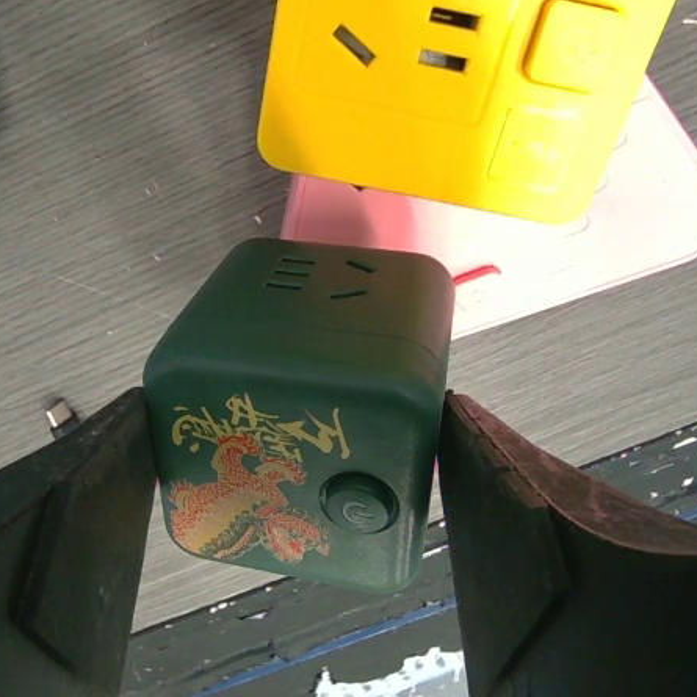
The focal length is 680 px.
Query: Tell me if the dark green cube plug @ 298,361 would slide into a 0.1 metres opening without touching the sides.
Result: yes
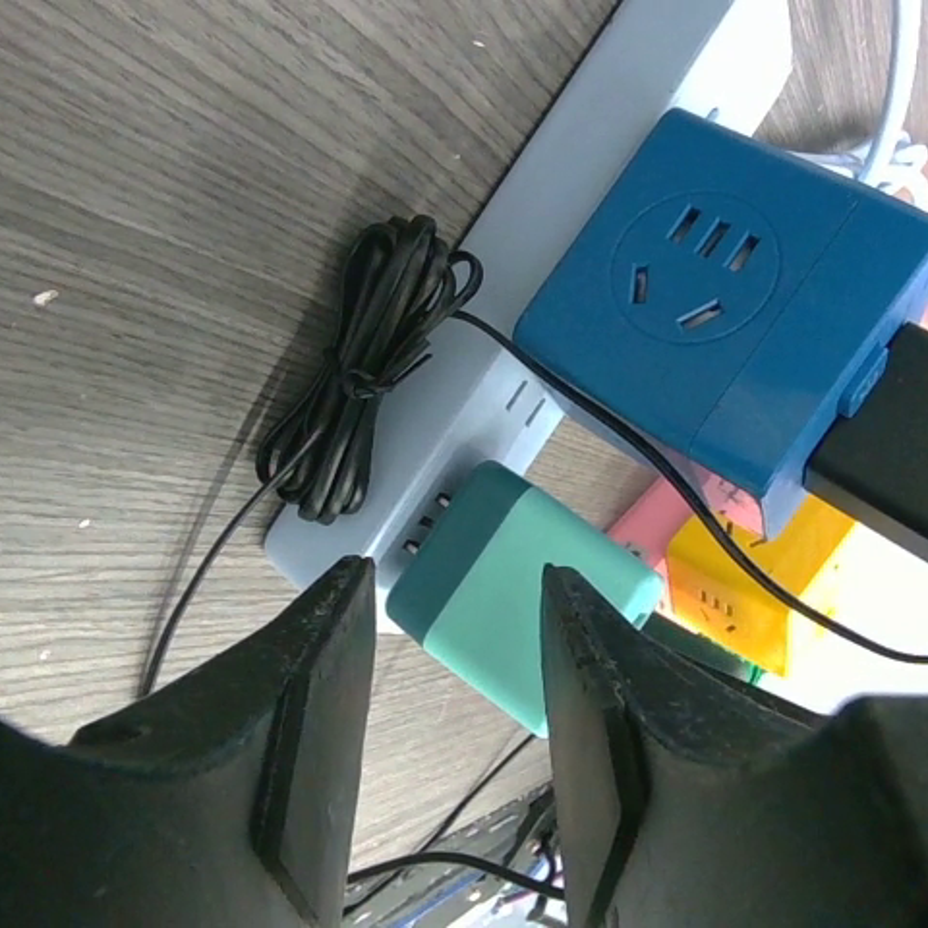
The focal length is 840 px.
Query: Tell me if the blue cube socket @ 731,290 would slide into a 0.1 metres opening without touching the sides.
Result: yes
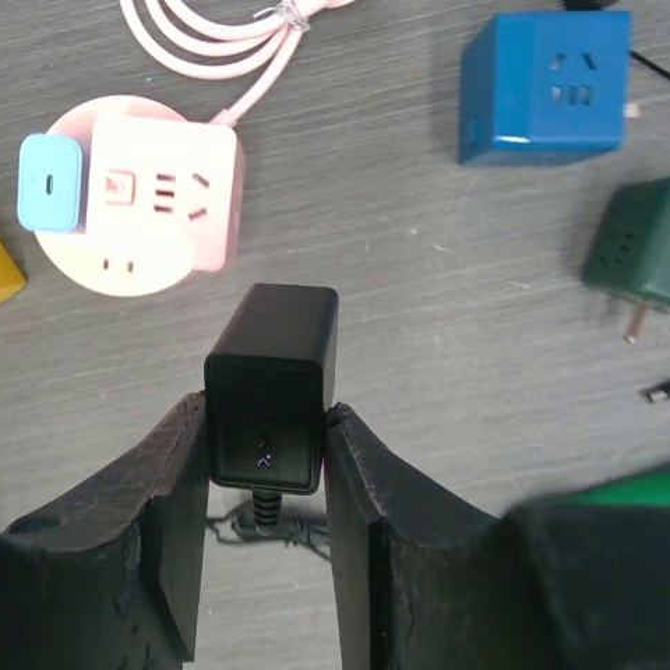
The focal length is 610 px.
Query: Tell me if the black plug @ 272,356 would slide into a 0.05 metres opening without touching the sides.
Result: yes
